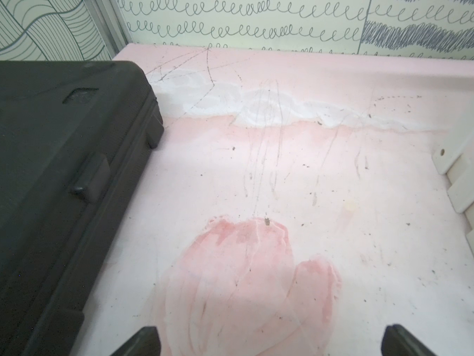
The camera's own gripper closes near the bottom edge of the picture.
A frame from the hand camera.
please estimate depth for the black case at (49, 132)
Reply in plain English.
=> Estimated at 5.7 inches.
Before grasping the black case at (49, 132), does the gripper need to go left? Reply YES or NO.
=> YES
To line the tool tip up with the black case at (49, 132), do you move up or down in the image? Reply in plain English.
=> Up, as the camera sees it.
